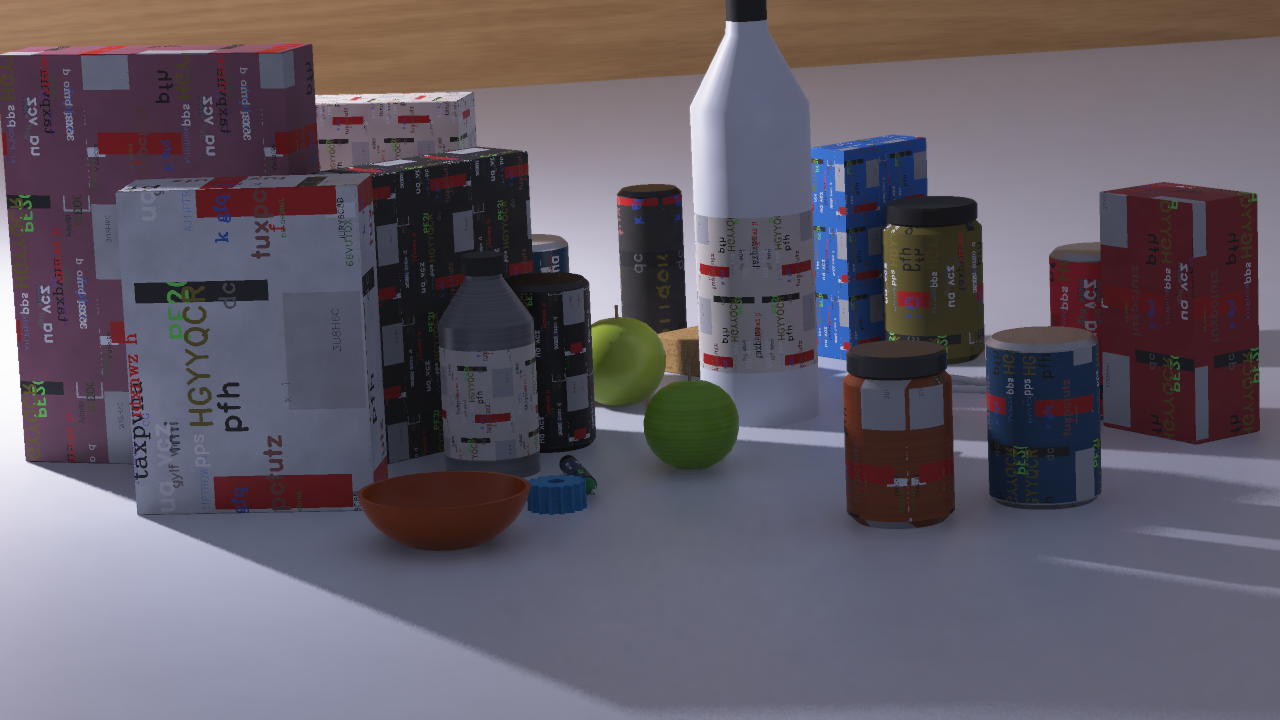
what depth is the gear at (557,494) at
Around 2.48 metres

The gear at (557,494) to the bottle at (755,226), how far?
Around 0.33 metres

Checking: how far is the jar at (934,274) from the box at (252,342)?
Around 0.65 metres

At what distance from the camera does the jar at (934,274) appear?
Around 2.92 metres

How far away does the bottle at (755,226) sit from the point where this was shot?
Around 2.71 metres

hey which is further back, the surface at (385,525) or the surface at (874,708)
The surface at (385,525)

